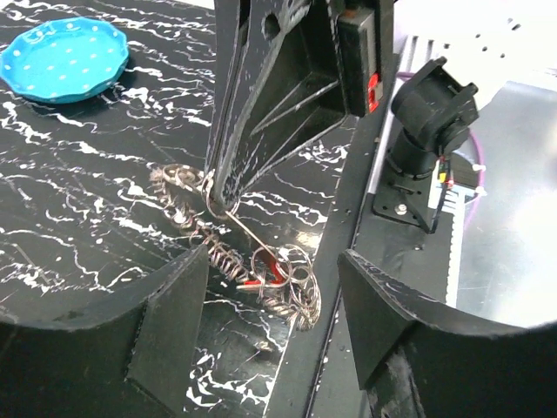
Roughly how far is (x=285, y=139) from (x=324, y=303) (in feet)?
0.885

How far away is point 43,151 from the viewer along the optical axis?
0.478 metres

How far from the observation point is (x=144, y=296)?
0.298ft

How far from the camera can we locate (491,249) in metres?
0.429

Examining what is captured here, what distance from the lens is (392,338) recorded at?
0.245 feet

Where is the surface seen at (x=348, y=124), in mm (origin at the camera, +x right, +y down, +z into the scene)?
(107, -137, 526)

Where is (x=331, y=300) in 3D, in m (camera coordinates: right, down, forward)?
(0.060, 0.102, 0.395)

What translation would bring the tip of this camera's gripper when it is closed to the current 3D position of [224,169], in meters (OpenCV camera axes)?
(-0.022, -0.038, 0.002)

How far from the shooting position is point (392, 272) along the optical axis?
40.7 cm

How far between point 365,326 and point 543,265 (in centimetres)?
44.3

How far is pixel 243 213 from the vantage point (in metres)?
0.442

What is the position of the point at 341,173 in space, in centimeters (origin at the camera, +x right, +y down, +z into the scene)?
(8.8, -5.5, 48.4)

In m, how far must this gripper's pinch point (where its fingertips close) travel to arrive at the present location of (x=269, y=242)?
0.275

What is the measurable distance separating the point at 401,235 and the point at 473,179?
148 millimetres

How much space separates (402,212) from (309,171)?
13.7cm

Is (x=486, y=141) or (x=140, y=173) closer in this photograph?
(x=140, y=173)

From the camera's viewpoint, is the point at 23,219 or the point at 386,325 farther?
the point at 23,219

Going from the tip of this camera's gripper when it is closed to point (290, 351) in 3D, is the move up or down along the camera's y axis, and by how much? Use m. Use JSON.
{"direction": "down", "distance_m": 0.131}

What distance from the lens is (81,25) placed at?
1.938ft

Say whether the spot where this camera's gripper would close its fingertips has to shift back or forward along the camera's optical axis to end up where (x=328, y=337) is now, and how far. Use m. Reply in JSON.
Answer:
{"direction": "forward", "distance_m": 0.221}

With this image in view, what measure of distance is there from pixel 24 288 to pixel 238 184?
366mm

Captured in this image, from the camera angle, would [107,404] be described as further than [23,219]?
No

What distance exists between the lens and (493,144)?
0.516 meters

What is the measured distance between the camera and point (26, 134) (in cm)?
49.1

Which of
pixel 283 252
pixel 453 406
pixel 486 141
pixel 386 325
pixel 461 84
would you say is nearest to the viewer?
pixel 453 406

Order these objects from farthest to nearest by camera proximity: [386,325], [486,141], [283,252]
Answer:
[486,141], [283,252], [386,325]

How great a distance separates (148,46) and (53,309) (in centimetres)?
46.3
